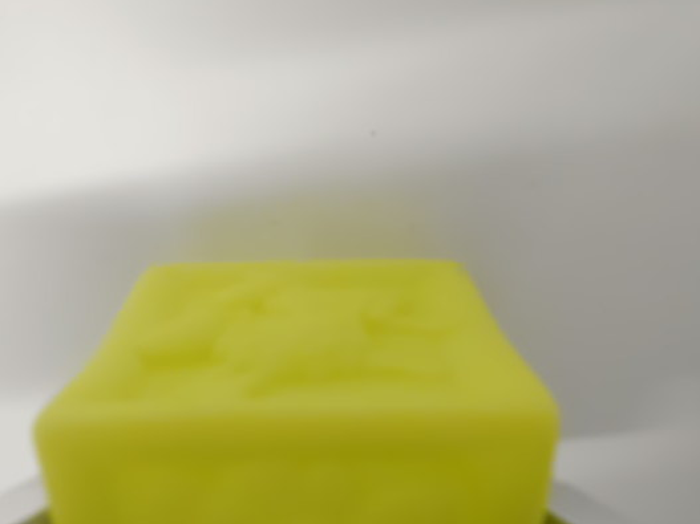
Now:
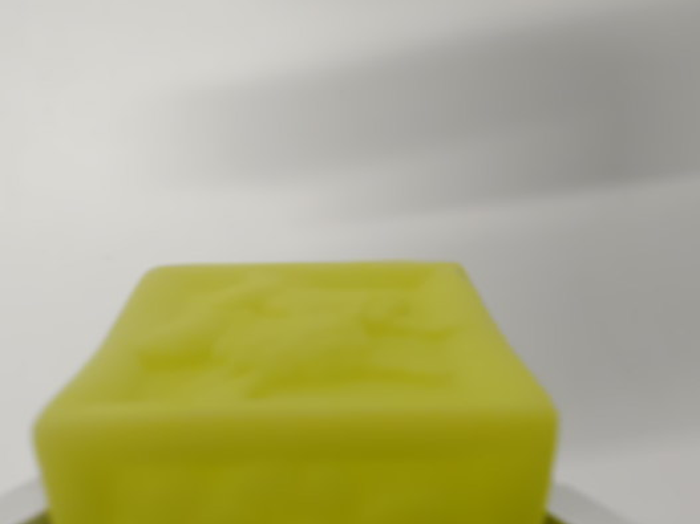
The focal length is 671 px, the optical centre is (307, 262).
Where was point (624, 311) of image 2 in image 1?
out of view
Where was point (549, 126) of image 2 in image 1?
out of view
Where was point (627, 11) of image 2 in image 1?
out of view
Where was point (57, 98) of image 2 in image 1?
out of view
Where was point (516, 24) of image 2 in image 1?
out of view
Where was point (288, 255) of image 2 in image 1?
hidden
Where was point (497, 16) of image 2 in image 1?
out of view
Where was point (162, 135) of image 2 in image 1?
out of view
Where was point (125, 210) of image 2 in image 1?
out of view
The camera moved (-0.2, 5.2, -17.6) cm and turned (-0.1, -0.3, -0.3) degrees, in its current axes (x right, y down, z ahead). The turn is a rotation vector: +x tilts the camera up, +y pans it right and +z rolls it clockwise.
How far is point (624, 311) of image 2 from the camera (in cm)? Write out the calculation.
Same point in image 1: out of view, so can't triangulate
Depth ≈ 32.4 cm
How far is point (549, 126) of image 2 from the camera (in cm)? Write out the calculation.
Same point in image 1: out of view, so can't triangulate
Depth ≈ 30.2 cm
